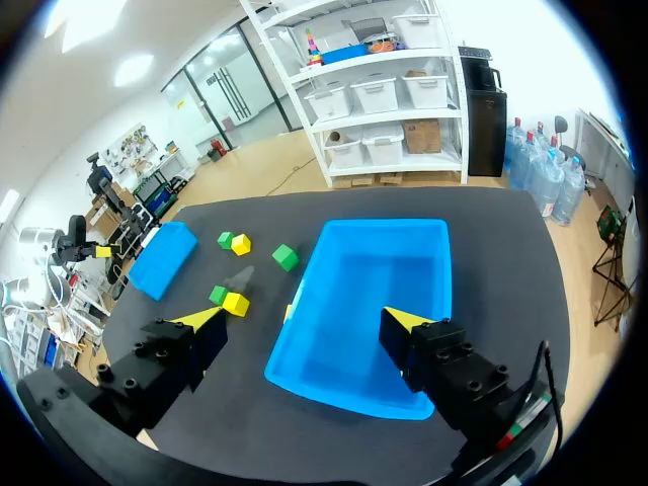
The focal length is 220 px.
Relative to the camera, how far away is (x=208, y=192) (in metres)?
2.974

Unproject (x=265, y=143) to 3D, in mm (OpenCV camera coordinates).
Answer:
(-790, -1619, 3435)

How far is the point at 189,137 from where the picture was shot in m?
4.254

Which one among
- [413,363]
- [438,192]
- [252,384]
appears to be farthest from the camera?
[438,192]

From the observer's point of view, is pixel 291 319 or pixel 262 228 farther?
pixel 262 228

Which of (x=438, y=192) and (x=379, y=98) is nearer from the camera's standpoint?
(x=438, y=192)

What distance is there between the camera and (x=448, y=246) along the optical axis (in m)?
0.208

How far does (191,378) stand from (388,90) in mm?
1437

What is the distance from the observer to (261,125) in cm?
341.4

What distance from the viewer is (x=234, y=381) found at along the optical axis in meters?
0.258

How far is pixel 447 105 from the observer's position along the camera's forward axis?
94.3 cm

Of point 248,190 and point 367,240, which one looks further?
point 248,190

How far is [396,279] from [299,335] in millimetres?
152

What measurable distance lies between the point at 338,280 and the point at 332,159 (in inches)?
57.51

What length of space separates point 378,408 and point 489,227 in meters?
0.319

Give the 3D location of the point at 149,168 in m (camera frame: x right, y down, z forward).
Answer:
(-3.678, -1.537, 3.667)

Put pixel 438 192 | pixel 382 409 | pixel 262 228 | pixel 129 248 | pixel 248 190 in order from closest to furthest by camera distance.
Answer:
1. pixel 382 409
2. pixel 438 192
3. pixel 262 228
4. pixel 248 190
5. pixel 129 248

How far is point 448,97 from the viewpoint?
1.017 m

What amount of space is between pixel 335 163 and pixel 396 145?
51.2cm

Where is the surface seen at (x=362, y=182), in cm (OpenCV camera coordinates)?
(40.9, -42.1, 162.4)

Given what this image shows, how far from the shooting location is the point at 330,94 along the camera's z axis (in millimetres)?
1193

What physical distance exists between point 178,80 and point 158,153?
1.755 metres

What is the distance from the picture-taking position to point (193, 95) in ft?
10.470
